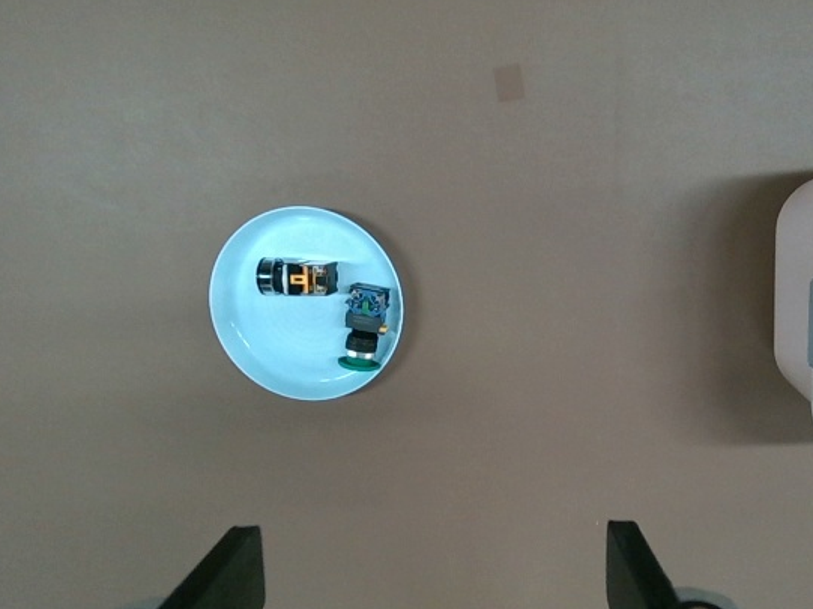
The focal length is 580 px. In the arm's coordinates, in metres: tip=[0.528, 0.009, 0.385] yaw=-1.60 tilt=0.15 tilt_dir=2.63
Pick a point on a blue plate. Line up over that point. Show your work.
Blue plate: pixel (286, 342)
Where the gripper would land: (492, 290)
Offset right in the image ≈ -0.203 m
Offset up in the image ≈ -0.049 m
Image right, in the arm's axes = (cos(yaw), sin(yaw)) = (cos(-1.60), sin(-1.60)) = (-0.029, -1.000)
Image up, in the arm's axes = (-sin(yaw), cos(yaw)) = (1.000, -0.029)
Move = offset right · image right + offset up · image up = -0.203 · (-0.029, -1.000) + (-0.049) · (1.000, -0.029) = (-0.043, 0.204) m
Goal = tip + move = (0.528, 0.009) + (-0.043, 0.204) = (0.485, 0.213) m
Length of the move = √((-0.043)² + 0.204²) = 0.208 m
Lined up to begin with (within 0.02 m)? 0.208 ≥ 0.02, so no
